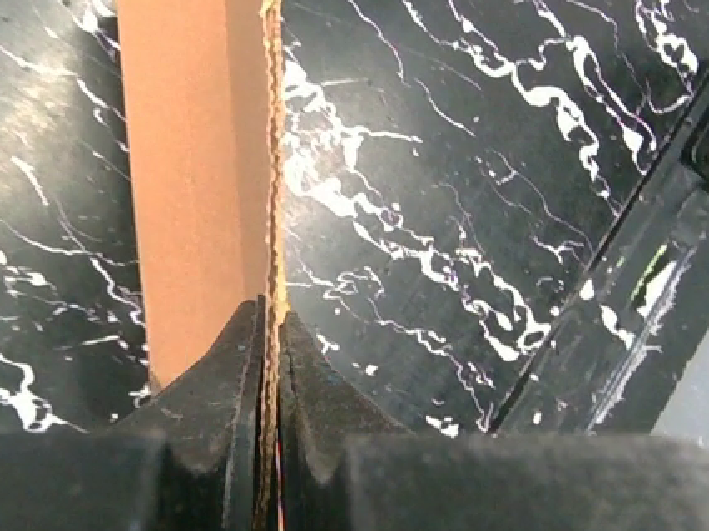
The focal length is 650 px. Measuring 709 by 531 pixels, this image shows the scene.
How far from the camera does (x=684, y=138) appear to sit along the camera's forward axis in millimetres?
506

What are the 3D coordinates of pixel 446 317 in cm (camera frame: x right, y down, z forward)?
(5.7, 3.2, 42.1)

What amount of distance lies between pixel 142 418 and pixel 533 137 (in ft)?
1.311

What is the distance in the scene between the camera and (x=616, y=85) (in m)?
0.470

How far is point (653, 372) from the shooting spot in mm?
507

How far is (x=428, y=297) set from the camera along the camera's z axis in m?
0.414

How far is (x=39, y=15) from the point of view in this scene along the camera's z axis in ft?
0.980

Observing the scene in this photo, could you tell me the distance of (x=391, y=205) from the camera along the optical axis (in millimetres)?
397

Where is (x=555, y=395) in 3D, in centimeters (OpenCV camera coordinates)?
(13.6, 8.9, 46.9)

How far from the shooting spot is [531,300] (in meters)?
0.450

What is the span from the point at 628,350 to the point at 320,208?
0.265 meters

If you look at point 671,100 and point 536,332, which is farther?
point 671,100

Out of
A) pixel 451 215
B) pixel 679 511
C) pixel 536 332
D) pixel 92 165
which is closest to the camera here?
pixel 679 511

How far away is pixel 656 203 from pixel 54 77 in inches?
16.41

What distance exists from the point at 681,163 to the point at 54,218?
43.9cm

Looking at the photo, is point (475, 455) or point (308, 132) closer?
point (475, 455)

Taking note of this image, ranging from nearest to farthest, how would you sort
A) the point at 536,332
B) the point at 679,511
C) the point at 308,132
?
1. the point at 679,511
2. the point at 308,132
3. the point at 536,332

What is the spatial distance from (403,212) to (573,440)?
1.208 ft

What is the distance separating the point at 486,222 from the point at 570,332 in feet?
0.349

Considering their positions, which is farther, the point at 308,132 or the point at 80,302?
the point at 308,132

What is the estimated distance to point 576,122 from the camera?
0.456 m

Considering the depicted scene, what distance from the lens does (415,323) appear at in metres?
0.411

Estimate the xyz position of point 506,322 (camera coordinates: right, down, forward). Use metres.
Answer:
(0.098, 0.037, 0.442)
